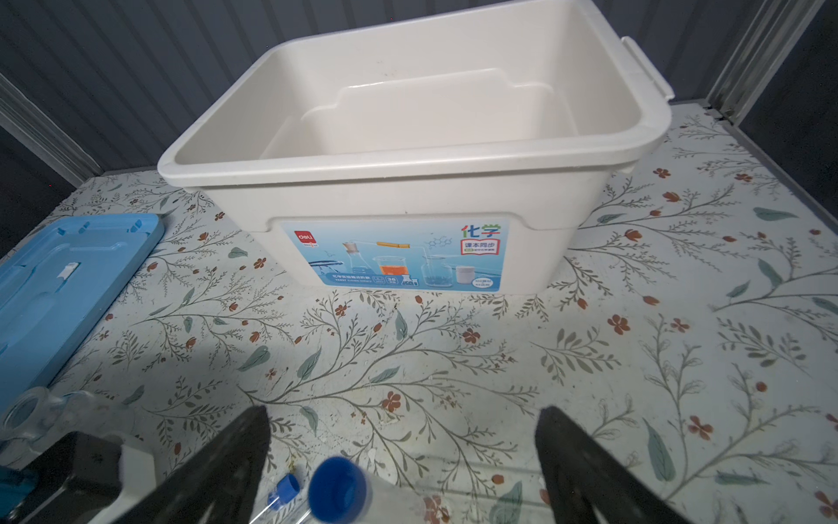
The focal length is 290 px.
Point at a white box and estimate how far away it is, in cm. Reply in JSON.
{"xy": [408, 170], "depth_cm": 16.3}
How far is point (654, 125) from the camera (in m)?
0.142
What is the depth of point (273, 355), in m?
0.299
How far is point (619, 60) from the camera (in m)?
0.182
